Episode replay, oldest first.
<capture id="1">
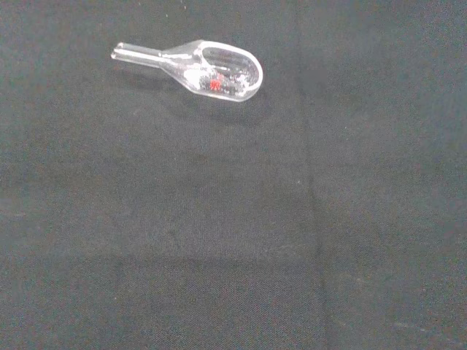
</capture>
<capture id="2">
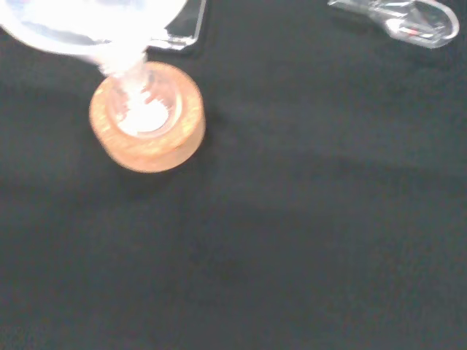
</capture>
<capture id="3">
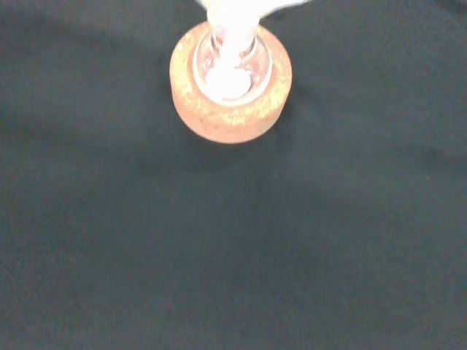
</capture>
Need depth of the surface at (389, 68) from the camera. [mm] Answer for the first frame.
Along the camera's viewing axis, the surface at (389, 68) is 362 millimetres out.
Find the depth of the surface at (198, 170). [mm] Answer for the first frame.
The surface at (198, 170) is at a depth of 293 millimetres.
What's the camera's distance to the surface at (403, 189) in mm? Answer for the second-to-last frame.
The estimated depth of the surface at (403, 189) from the camera is 329 millimetres.
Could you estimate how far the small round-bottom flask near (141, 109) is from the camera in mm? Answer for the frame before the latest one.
Looking through the camera, the small round-bottom flask near (141, 109) is about 304 millimetres away.
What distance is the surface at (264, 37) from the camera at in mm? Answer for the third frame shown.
From the lens, the surface at (264, 37) is about 291 millimetres away.
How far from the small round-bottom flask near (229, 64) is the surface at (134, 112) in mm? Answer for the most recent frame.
The surface at (134, 112) and the small round-bottom flask near (229, 64) are 77 millimetres apart.
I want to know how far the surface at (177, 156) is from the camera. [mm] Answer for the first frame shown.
The depth of the surface at (177, 156) is 297 millimetres.
